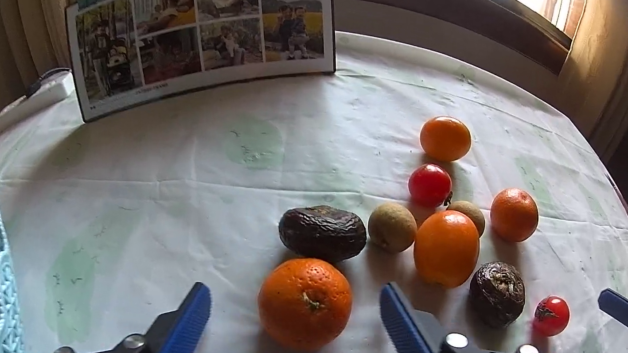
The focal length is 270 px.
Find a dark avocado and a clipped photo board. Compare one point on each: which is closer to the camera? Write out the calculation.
Dark avocado: at (324, 232), depth: about 12.1 cm
Clipped photo board: at (181, 30), depth: about 21.1 cm
Comparison: 12.1 < 21.1
Closer to the camera: dark avocado
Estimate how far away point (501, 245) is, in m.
0.15
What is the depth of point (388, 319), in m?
0.10
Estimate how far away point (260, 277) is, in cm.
13.5
